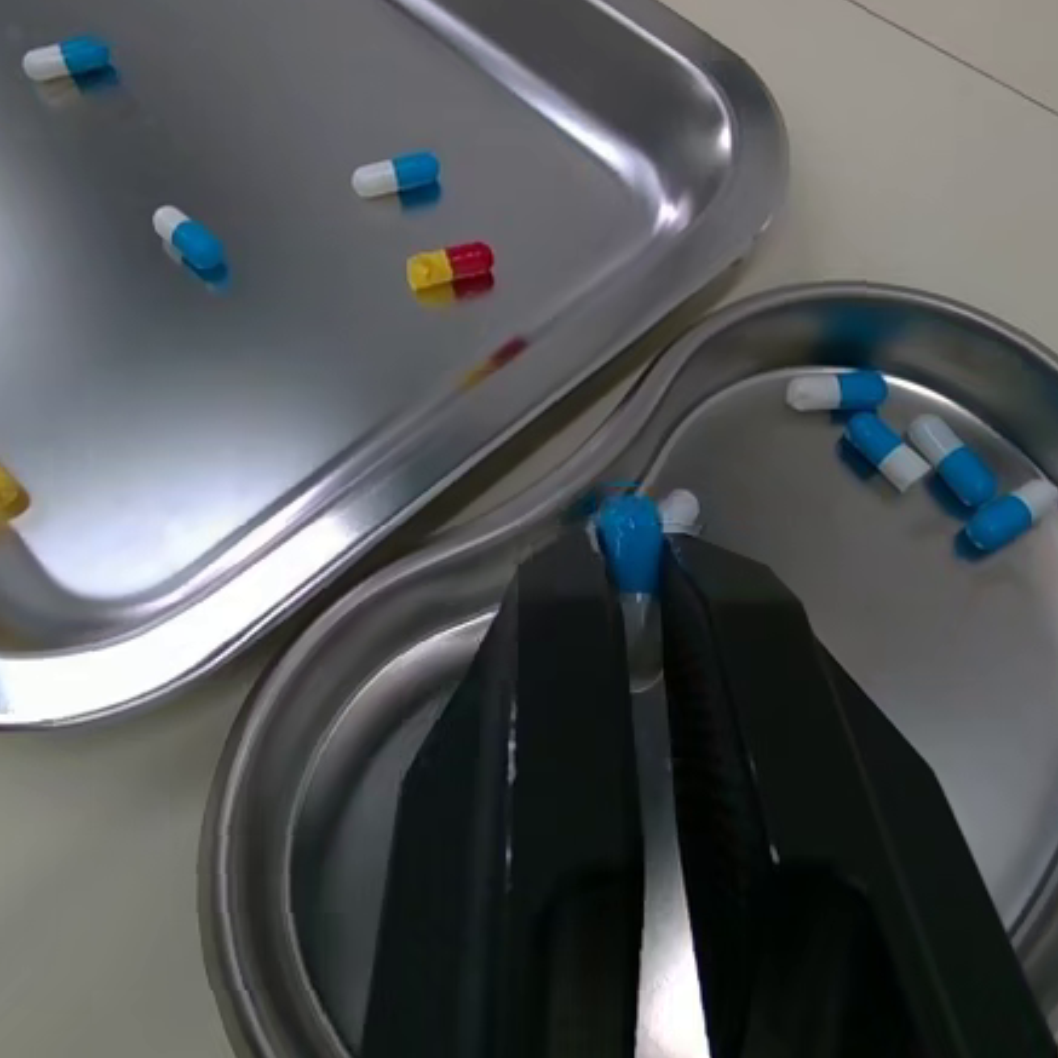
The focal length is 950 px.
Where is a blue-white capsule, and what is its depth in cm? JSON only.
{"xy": [860, 388], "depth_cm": 19.1}
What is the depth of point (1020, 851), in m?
0.155
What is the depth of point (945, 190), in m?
0.240
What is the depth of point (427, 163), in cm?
22.2
